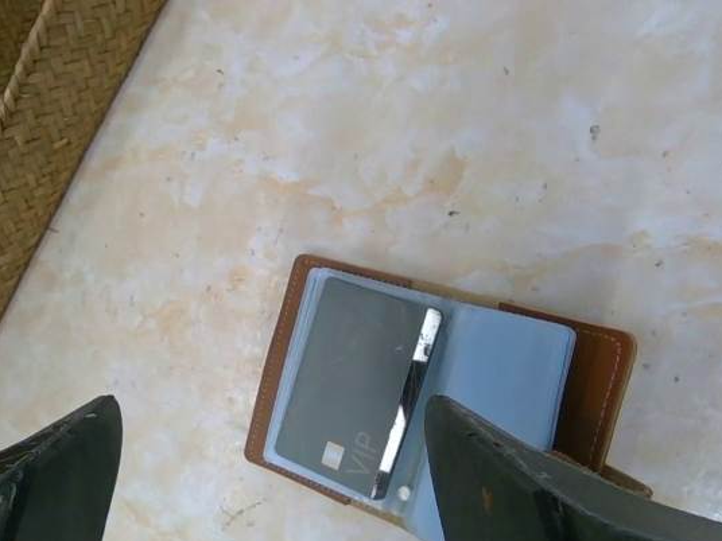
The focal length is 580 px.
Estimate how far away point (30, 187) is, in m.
0.334
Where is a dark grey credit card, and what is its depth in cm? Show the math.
Location: (345, 393)
Edges: (321, 473), (377, 292)
Span in pixels = √((377 - 321)² + (473 - 292)²) = 189 px
Actual span ≈ 8.4 cm
Distance = focal length · actual span / span in pixels = 580 · 8.4 / 189 = 25.8 cm
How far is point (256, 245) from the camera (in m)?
0.293
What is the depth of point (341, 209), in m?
0.271
